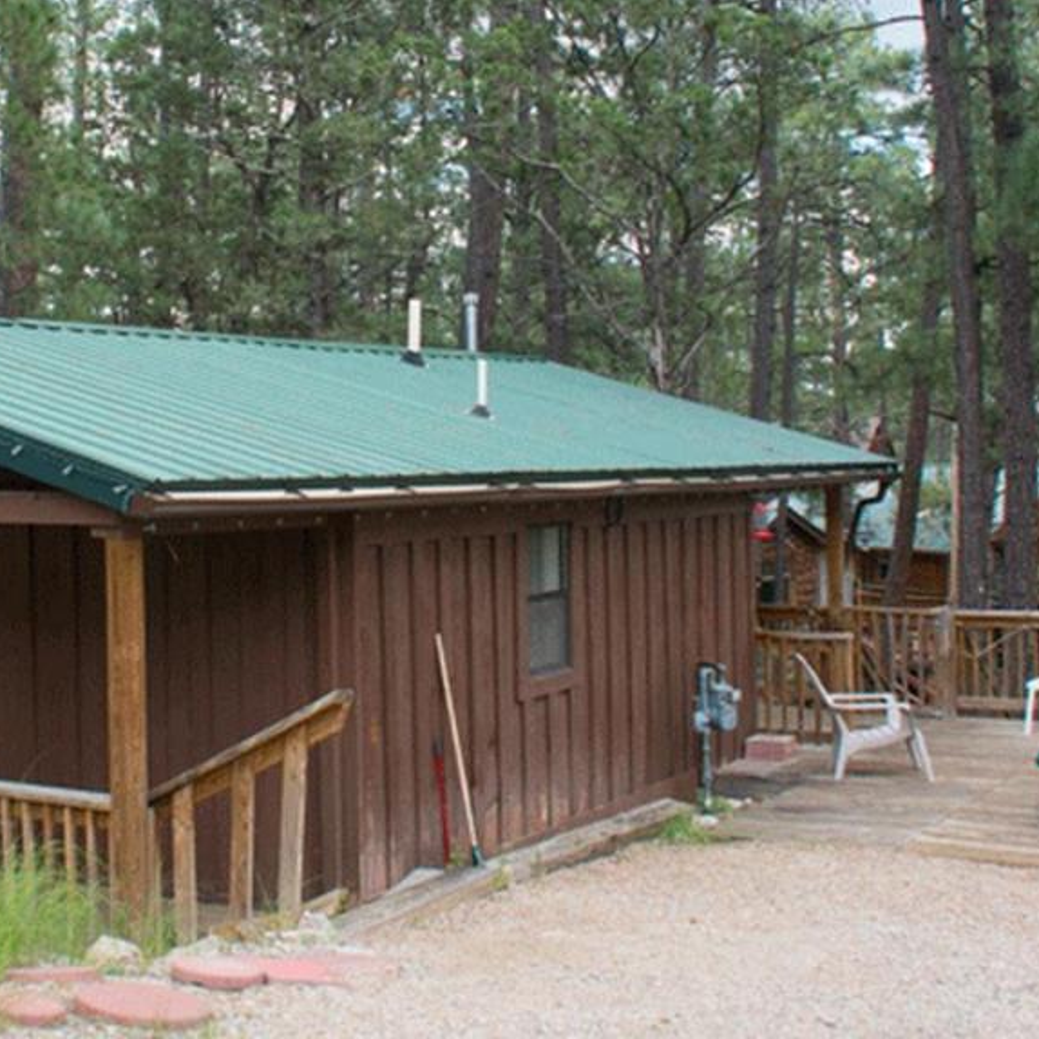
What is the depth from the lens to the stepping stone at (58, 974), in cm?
582.4
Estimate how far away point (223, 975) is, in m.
6.055
